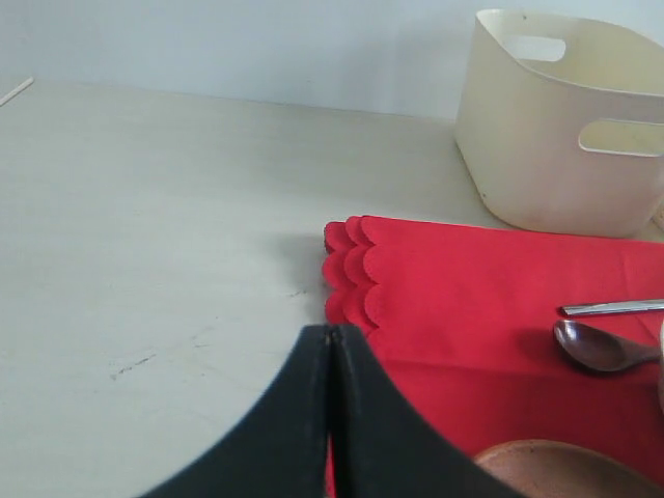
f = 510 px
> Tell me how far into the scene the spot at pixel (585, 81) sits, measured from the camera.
23.9 inches
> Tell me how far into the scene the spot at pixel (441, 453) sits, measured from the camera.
2.7 inches
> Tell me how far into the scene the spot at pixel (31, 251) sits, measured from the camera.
15.6 inches
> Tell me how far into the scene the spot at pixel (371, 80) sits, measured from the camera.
25.7 inches
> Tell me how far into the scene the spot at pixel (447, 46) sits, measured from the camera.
24.7 inches
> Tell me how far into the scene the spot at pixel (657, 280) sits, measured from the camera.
16.6 inches
